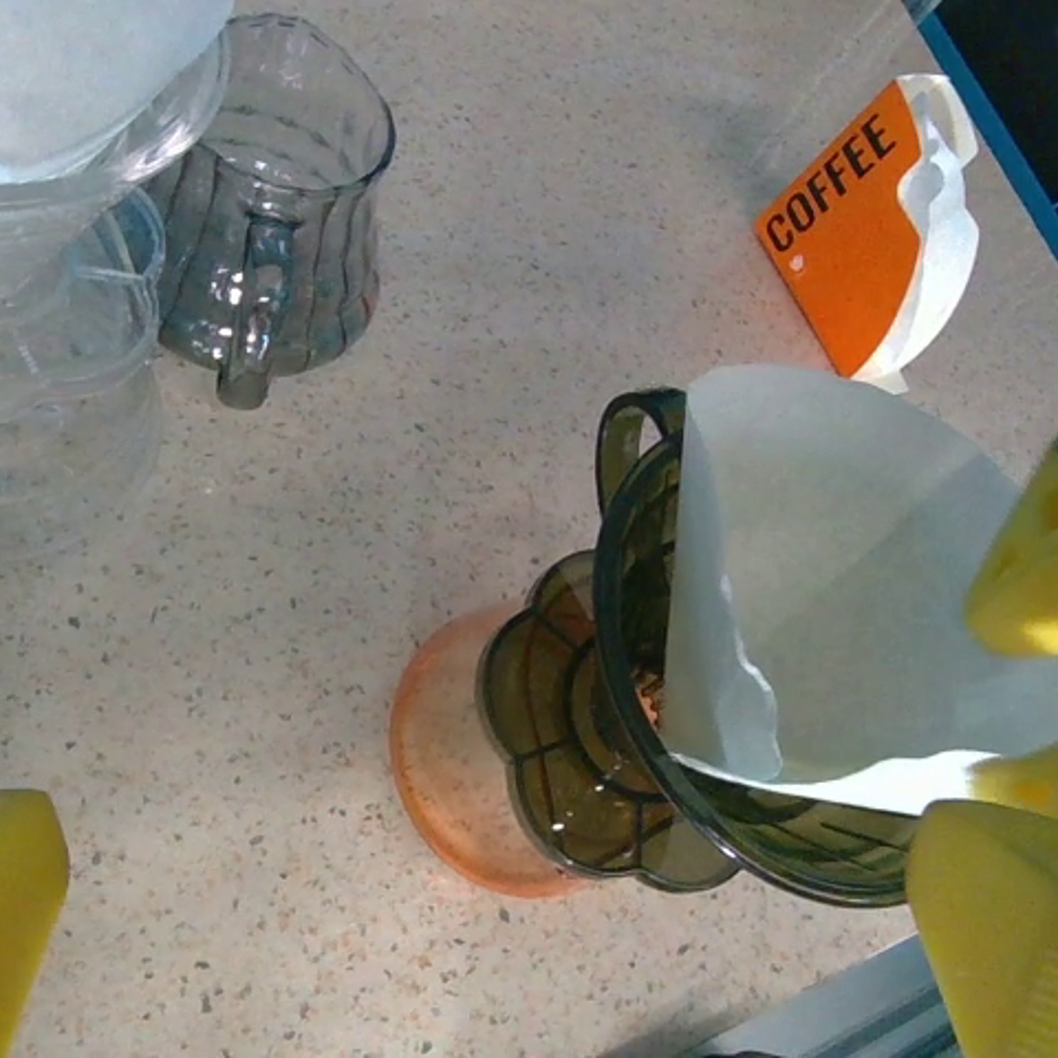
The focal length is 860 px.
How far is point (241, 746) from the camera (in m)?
0.286
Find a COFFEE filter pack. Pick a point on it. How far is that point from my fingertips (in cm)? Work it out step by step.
Where the fingertips would meet: at (483, 843), depth ≈ 9.3 cm
COFFEE filter pack: at (858, 232), depth ≈ 45.9 cm
Ahead = object depth − fingertip depth = 45.9 − 9.3 = 36.6 cm
Right of the fingertips ≈ 20.7 cm
Down from the fingertips ≈ -19.3 cm
Straight-line distance = √(ahead² + right² + down²) = √(36.6² + 20.7² + (-19.3)²) = 46.3 cm
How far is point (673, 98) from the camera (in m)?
0.545
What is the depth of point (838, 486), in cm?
20.2
